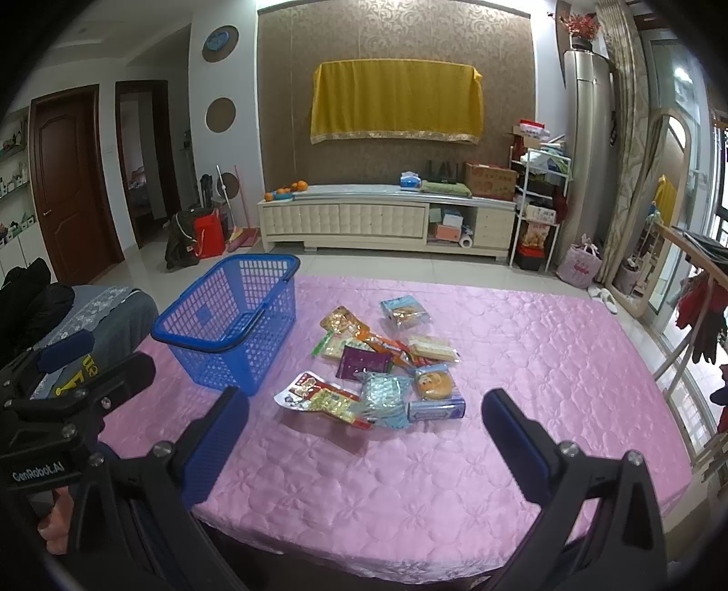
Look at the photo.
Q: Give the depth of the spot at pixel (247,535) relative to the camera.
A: Roughly 7.9 inches from the viewpoint.
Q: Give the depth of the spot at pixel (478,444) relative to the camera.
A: Roughly 11.3 inches from the viewpoint.
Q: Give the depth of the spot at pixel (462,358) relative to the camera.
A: Roughly 16.3 inches from the viewpoint.
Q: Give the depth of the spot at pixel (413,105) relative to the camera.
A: Roughly 55.5 inches from the viewpoint.
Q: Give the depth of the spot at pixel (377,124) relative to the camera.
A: Roughly 59.5 inches from the viewpoint.
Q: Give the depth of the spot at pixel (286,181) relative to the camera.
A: Roughly 74.4 inches from the viewpoint.
